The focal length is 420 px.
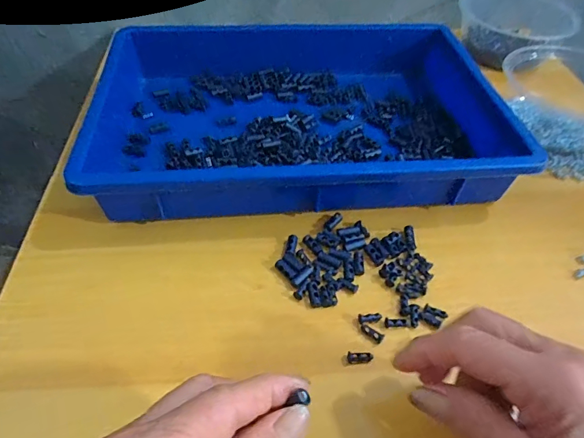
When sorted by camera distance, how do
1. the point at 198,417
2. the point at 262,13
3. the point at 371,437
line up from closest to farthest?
the point at 198,417
the point at 371,437
the point at 262,13

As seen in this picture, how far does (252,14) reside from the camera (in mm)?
574

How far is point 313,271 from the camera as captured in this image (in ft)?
1.041

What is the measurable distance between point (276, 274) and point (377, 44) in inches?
13.37

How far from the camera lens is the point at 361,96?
0.468m

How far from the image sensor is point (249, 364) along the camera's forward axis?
27.1 centimetres

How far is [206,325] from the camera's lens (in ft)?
0.950

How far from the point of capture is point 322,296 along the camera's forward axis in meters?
0.302

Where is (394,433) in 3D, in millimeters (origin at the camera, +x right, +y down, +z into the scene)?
(61, 128, 247)

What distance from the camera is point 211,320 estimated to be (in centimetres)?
29.2

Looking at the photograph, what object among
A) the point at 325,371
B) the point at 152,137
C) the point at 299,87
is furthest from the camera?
the point at 299,87

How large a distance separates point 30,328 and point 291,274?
0.180 m

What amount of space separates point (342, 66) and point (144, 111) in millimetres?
233

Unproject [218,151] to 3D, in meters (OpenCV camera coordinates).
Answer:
(-0.068, -0.063, 0.387)

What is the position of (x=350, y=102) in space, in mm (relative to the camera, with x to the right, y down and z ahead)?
(65, -129, 461)

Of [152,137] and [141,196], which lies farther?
[152,137]

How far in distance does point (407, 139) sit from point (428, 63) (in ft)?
0.402

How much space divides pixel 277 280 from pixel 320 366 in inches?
2.81

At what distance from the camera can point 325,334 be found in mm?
288

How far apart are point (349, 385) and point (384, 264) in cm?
9.8

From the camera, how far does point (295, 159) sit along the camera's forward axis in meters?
0.378

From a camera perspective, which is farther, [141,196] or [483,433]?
[141,196]

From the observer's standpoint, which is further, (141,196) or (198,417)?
(141,196)
